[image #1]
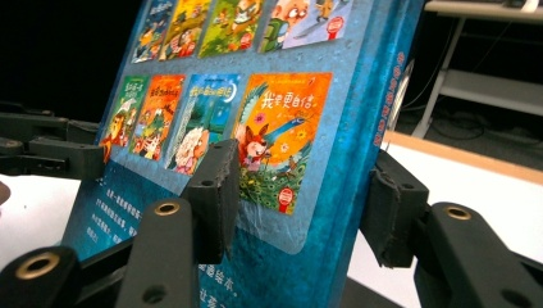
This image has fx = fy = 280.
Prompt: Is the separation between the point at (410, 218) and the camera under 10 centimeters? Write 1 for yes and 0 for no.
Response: 1

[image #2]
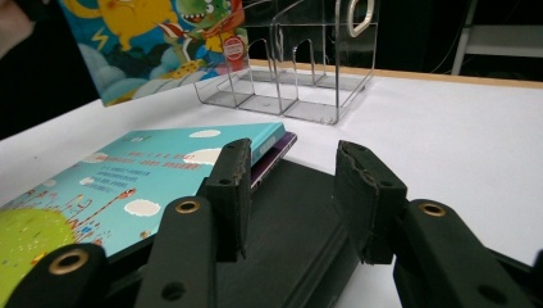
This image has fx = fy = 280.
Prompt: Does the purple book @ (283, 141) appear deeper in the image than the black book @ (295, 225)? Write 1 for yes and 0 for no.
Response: 1

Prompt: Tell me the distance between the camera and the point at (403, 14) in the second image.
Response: Roughly 142.1 centimeters.

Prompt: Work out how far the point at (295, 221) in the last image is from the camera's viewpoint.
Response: About 18.2 centimeters.

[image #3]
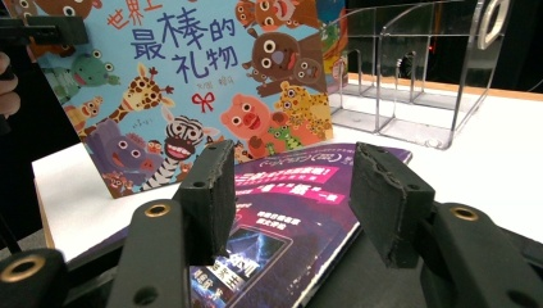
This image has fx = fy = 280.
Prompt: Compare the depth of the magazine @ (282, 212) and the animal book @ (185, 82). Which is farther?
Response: The animal book is the farther one.

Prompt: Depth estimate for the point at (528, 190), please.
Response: Its depth is about 22.8 centimeters.

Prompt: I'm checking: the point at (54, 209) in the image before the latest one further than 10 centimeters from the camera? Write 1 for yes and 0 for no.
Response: 1

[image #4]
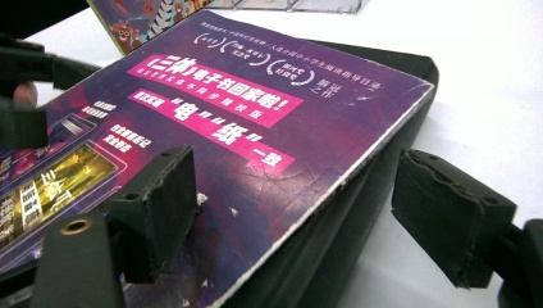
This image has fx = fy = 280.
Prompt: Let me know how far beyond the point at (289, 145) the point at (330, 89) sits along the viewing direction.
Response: Around 2.4 centimeters deeper.

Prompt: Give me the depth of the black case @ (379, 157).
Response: That's 11.5 centimeters.

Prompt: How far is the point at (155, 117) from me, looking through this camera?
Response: The camera is 13.5 centimeters from the point at (155, 117).

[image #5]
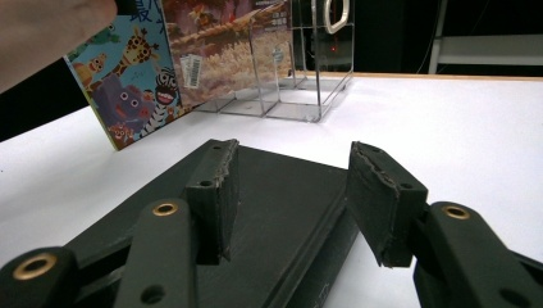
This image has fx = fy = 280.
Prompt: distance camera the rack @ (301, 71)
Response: I'd estimate 46.1 centimeters.

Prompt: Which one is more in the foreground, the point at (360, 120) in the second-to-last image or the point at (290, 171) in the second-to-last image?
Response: Pretty sure it's the point at (290, 171) in the second-to-last image.

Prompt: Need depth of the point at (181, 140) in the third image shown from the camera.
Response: Its depth is about 29.8 centimeters.

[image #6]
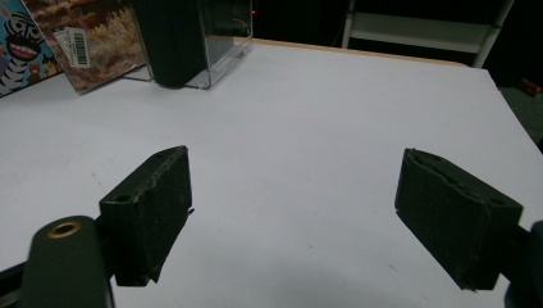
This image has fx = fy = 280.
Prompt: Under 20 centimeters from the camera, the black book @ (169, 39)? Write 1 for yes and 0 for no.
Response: 0

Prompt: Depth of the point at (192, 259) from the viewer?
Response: I'd estimate 16.3 centimeters.

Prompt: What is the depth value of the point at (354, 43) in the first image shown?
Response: Somewhere near 8.9 centimeters.

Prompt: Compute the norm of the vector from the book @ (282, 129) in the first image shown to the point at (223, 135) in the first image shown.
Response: Estimated: 3.7 centimeters.

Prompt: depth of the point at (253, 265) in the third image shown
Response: 16.3 centimeters or so.

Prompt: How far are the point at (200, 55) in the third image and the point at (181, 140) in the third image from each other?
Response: My estimate is 9.0 centimeters.

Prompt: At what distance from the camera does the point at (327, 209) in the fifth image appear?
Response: About 16.5 centimeters.

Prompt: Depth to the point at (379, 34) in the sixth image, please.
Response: Roughly 166.8 centimeters.

